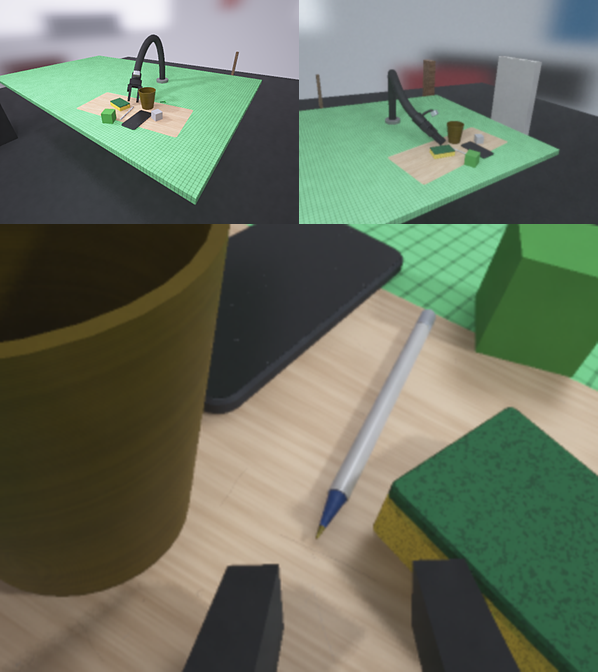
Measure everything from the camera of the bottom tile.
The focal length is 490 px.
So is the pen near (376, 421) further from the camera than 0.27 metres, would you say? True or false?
False

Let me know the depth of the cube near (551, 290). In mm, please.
207

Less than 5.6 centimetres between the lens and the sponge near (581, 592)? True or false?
False

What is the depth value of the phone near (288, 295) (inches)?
9.2

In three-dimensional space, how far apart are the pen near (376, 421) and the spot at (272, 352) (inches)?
2.1

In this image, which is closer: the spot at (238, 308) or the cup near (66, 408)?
cup near (66, 408)

